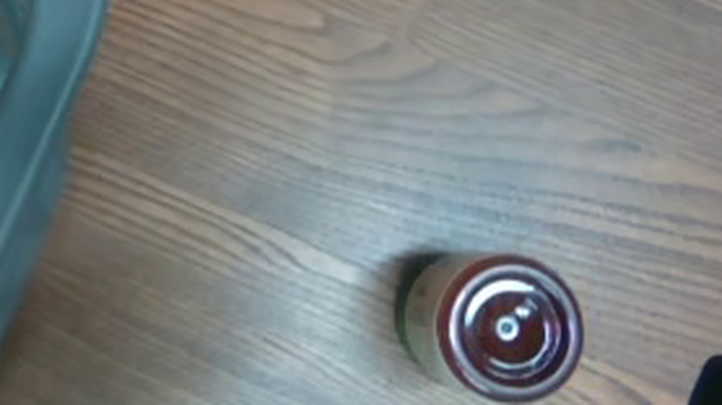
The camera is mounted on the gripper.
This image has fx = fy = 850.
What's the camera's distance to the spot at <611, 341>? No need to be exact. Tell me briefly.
I'd say 19 in.
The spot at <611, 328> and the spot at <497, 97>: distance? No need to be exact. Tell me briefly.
Approximately 5 in.
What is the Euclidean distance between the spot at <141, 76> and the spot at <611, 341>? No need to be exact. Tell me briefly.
roughly 11 in
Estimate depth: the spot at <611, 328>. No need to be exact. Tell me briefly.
It's 19 in away.
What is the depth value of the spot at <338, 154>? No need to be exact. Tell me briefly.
Maybe 19 in.
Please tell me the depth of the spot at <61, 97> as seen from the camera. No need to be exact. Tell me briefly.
The camera is 7 in from the spot at <61, 97>.
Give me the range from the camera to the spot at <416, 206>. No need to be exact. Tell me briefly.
The camera is 19 in from the spot at <416, 206>.
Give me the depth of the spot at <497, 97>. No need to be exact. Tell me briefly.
Depth: 19 in.
